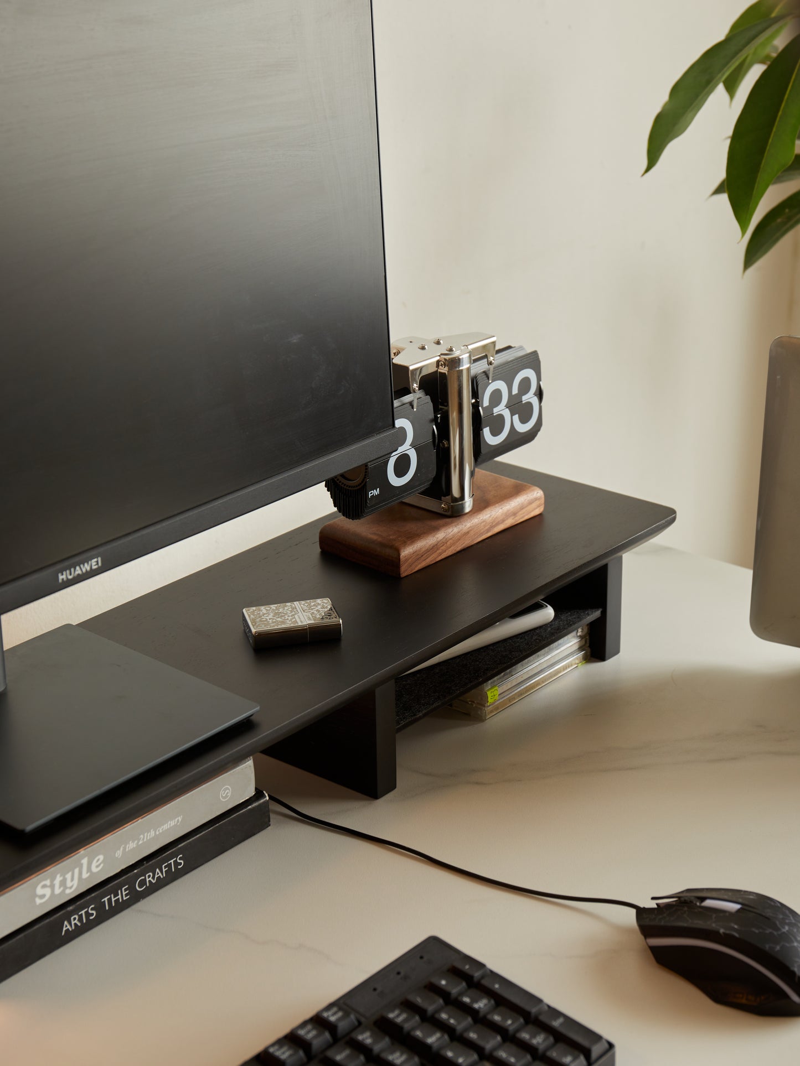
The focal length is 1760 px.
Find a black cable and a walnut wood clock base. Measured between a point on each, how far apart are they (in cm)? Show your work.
Black cable: pixel (449, 863), depth ~ 96.6 cm
Walnut wood clock base: pixel (430, 530), depth ~ 111.0 cm
Offset across the image ~ 18.3 cm
Depth offset = 111.0 - 96.6 = 14.4 cm
Distance = sqrt(offset across the image**2 + depth offset**2) = sqrt(18.3**2 + 14.4**2) = 23.3 cm
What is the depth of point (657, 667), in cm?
114.3
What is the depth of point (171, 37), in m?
0.881
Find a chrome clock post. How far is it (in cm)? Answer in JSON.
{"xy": [449, 405], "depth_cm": 110.3}
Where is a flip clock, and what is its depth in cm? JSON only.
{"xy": [447, 422], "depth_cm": 111.0}
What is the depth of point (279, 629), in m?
1.016
